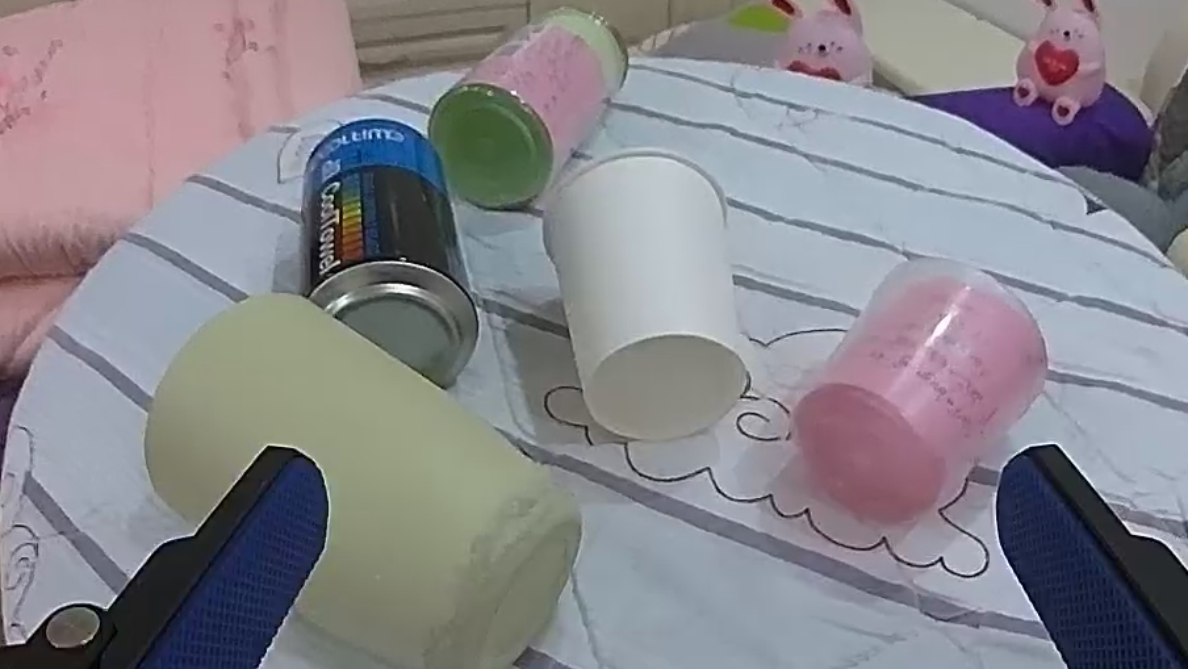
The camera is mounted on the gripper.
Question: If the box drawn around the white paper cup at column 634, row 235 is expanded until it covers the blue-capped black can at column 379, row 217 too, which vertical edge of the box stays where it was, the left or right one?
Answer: Right

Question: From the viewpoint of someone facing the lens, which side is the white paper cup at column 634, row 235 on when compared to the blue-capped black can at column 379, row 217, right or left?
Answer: Left

